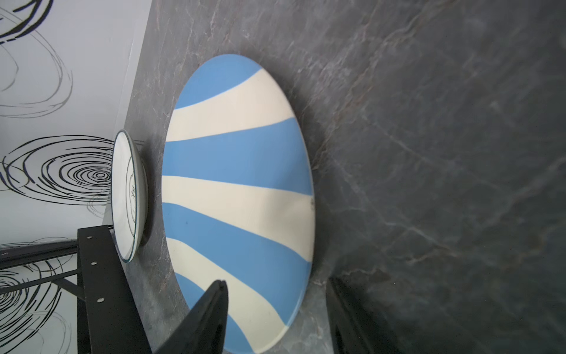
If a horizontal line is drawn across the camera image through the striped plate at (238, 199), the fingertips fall below it.
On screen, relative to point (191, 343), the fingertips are higher.
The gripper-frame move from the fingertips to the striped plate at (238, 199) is 1.1 in left, 0.6 in up and 2.0 in forward.
